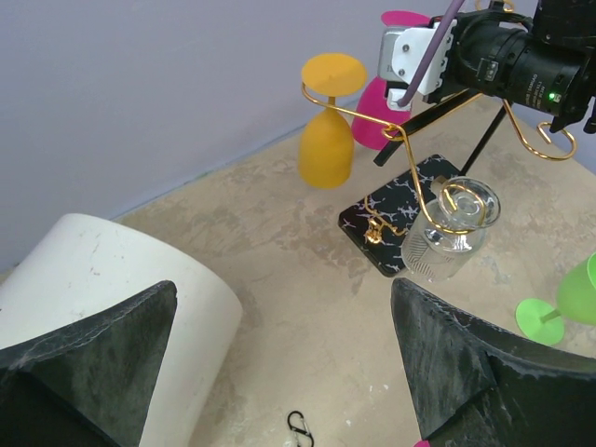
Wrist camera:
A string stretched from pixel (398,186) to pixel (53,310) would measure fifty-five centimetres.
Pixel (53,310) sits twenty-nine centimetres from the camera.
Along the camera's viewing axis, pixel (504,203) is sixty-eight centimetres out.
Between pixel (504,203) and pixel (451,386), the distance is sixty-nine centimetres.
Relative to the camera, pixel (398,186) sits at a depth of sixty-seven centimetres.
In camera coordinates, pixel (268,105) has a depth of sixty-eight centimetres.
